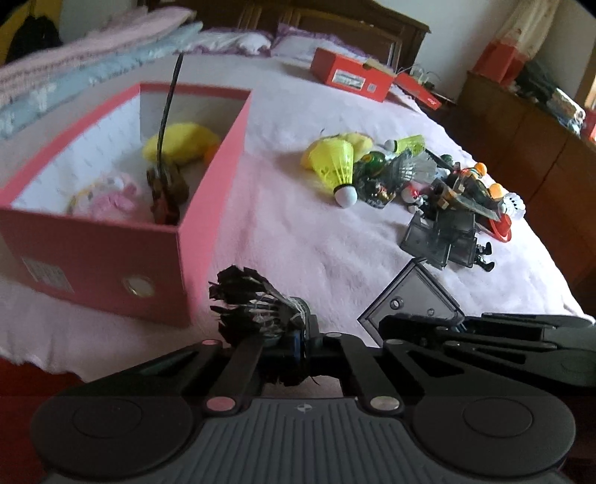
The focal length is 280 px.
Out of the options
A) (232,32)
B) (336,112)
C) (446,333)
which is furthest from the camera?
(232,32)

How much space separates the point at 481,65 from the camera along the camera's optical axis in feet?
4.750

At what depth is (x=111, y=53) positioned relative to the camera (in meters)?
0.667

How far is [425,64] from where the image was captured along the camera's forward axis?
158.4 cm

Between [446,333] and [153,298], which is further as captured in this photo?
[153,298]

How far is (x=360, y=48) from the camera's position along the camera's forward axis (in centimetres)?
145.5

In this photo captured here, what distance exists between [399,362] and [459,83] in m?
2.422

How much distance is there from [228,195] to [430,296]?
0.233 meters

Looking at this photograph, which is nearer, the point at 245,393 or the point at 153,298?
the point at 245,393

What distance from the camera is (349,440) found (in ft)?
0.153

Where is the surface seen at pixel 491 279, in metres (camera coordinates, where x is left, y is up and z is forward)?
(-0.258, -0.035, 0.320)

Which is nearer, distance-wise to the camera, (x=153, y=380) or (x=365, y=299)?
(x=153, y=380)

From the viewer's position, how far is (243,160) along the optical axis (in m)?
0.364

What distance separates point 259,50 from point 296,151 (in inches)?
47.25

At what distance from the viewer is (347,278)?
0.258 m

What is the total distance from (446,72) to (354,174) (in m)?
2.062

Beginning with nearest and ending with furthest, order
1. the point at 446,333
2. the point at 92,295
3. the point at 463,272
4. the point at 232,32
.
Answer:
the point at 446,333 < the point at 92,295 < the point at 463,272 < the point at 232,32

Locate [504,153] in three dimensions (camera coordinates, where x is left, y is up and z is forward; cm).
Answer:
(-121.1, 61.1, 128.1)

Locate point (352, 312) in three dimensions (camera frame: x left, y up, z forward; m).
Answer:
(-0.042, -0.051, 0.234)

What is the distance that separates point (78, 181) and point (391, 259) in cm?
35.3

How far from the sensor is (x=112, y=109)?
24.1 cm

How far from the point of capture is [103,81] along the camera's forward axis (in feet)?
2.086

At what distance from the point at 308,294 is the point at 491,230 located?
0.380m
